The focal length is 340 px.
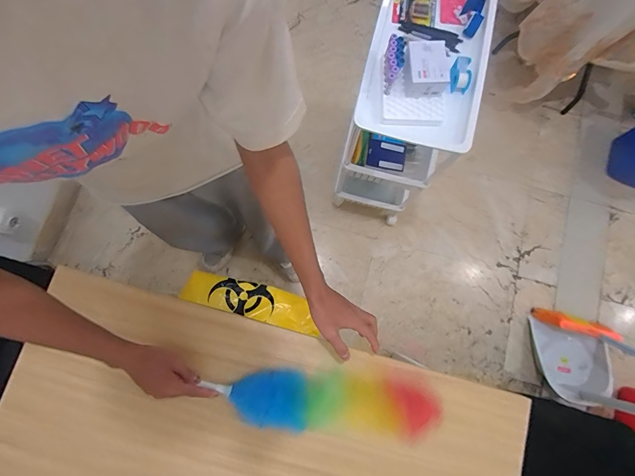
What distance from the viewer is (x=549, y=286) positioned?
1.319 m

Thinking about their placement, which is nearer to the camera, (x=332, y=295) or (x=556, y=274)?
(x=332, y=295)

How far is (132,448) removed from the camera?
1.874ft

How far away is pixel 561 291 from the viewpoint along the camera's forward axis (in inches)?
51.82

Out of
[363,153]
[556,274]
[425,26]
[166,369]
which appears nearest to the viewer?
[166,369]

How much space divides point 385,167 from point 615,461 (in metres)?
0.990

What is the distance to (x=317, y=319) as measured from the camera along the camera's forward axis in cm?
51.9

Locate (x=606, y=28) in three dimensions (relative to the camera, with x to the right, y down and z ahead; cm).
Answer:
(87.3, -63.2, 101.6)

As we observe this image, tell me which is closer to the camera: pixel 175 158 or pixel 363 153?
pixel 175 158

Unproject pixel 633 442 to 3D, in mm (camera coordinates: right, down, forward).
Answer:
(807, 522, 871)

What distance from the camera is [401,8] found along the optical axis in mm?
827

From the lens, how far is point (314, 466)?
570mm

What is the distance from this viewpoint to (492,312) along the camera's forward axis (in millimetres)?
1315

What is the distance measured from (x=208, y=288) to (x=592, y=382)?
137.1 cm

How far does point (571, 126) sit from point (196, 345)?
166.9 centimetres

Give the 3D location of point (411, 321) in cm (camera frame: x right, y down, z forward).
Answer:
(36.2, 31.9, 130.4)

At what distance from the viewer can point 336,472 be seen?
570mm

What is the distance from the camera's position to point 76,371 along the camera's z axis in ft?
1.930

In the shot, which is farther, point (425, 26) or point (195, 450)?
point (425, 26)

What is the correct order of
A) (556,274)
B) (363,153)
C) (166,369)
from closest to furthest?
(166,369) → (363,153) → (556,274)

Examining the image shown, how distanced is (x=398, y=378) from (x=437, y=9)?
84.3cm

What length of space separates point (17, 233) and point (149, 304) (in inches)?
30.69

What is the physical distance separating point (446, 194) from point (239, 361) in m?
1.104
